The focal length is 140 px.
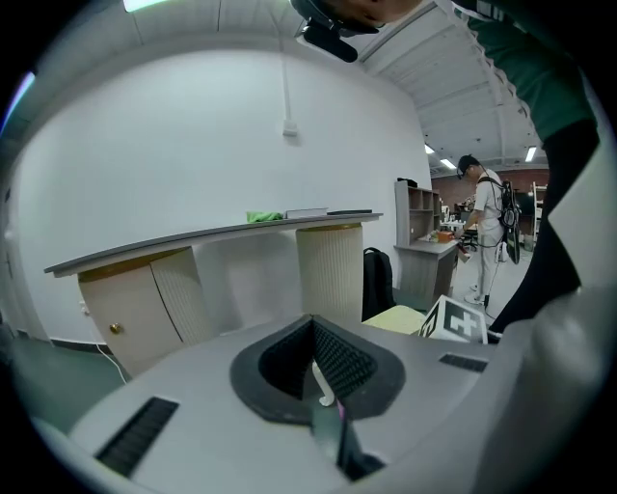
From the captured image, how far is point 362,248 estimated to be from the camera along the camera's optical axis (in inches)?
21.72

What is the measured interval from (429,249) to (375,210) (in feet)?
1.881

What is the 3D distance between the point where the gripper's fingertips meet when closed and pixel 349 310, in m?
0.543

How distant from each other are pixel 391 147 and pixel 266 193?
1.258 m

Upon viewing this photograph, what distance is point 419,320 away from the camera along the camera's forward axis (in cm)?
36.5

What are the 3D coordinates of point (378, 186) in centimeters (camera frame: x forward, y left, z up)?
(108.9, -57.0, 48.8)

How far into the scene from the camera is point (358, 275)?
0.551m

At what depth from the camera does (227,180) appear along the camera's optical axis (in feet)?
2.198

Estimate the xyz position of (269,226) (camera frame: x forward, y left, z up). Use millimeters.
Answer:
(328, 92, 45)

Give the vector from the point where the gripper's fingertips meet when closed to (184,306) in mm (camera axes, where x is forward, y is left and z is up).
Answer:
(204, 355, -116)

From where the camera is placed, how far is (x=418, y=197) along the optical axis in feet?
3.988

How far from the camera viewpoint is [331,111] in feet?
2.721

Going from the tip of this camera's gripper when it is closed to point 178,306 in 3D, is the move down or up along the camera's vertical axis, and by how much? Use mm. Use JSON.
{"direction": "down", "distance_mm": 108}

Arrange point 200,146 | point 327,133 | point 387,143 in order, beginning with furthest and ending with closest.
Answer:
1. point 387,143
2. point 327,133
3. point 200,146

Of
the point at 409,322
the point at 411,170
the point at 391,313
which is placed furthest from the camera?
the point at 411,170

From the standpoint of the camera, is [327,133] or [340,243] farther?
[327,133]

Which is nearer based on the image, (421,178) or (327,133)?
(327,133)

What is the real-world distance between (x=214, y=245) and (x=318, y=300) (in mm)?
596

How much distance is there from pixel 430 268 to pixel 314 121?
1.461 meters

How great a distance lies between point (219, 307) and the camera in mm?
730

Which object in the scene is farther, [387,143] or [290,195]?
[387,143]

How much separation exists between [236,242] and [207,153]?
510 millimetres

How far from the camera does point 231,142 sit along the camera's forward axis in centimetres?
63.9

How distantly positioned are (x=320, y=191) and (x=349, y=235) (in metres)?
0.498

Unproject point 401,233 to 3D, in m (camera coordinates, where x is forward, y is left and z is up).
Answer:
(1.216, -0.855, 0.118)

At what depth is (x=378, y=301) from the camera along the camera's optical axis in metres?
0.956

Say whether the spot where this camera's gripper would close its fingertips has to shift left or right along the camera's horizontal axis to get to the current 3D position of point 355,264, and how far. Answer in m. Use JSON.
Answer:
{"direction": "right", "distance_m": 0.165}
